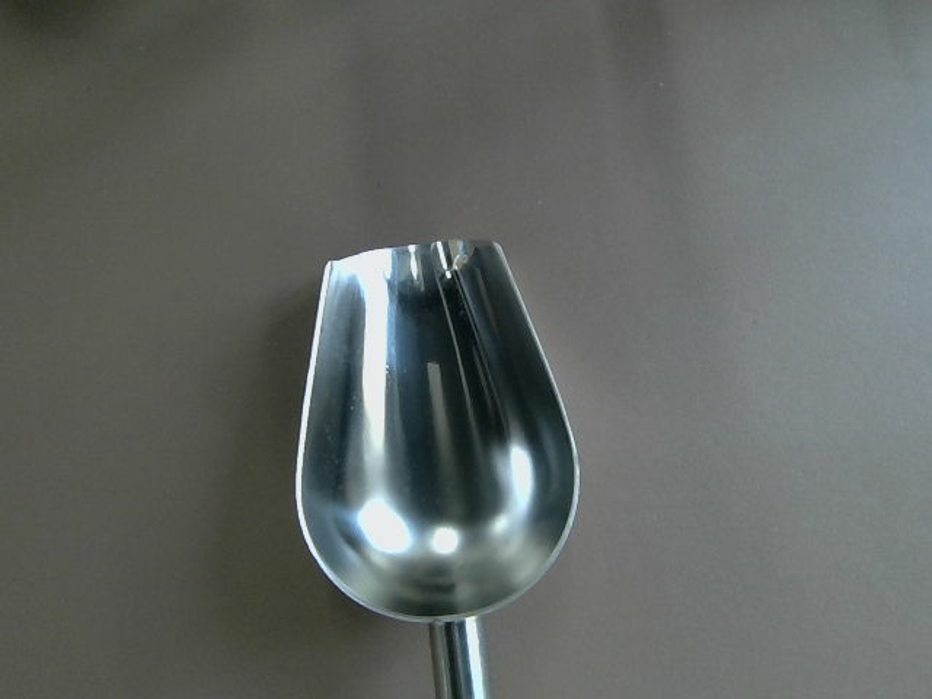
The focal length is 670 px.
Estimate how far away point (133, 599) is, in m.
0.267
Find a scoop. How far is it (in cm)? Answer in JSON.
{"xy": [439, 484], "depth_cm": 24.9}
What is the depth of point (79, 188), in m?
0.295
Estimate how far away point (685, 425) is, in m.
0.271
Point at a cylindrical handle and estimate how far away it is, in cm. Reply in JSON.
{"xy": [457, 644], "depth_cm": 24.5}
